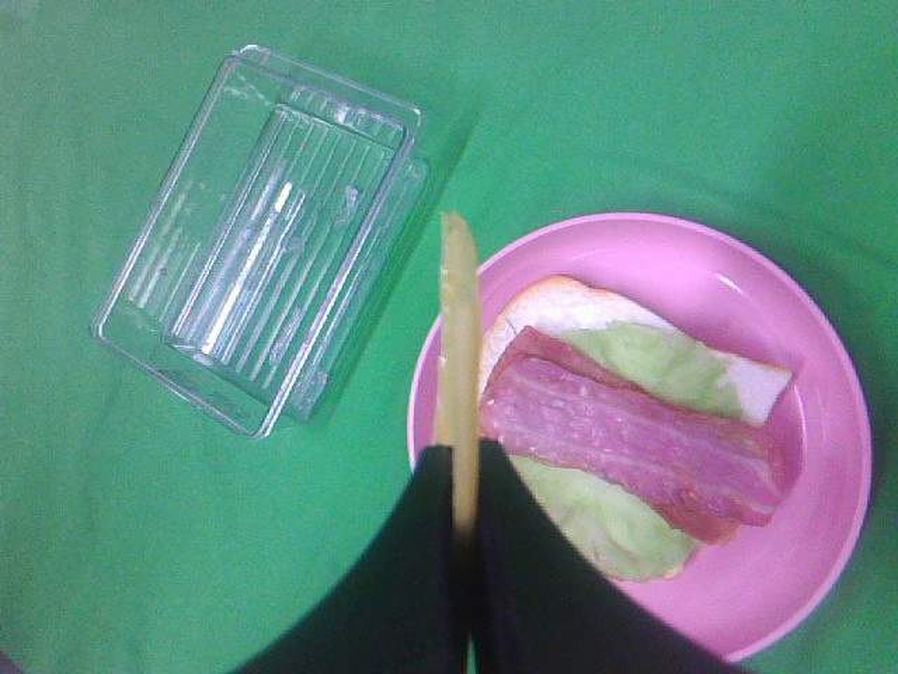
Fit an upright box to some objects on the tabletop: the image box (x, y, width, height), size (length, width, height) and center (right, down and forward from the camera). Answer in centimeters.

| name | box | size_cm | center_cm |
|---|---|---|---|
| clear plastic container | [93, 46, 334, 391] | [20.6, 17.1, 4.7] | [-11.9, -6.1, 41.1] |

